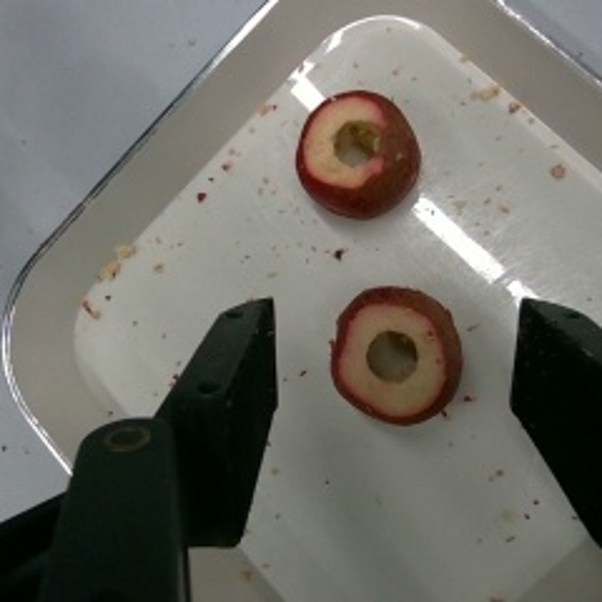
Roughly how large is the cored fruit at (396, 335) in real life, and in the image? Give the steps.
Physical size ≈ 2.9 cm
Edge pixels: (396, 287), (396, 422)
Size in the image = 422 - 287 = 135 px
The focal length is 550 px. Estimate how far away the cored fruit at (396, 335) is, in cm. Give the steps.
Depth = focal length × physical size / size in the image = 550 × 2.9 / 135 = 11.8 cm
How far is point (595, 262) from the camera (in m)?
0.128
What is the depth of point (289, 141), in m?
0.145
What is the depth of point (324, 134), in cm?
12.5
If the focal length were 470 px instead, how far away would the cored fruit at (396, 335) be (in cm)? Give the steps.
Depth = focal length × physical size / size in the image = 470 × 2.9 / 135 = 10.1 cm
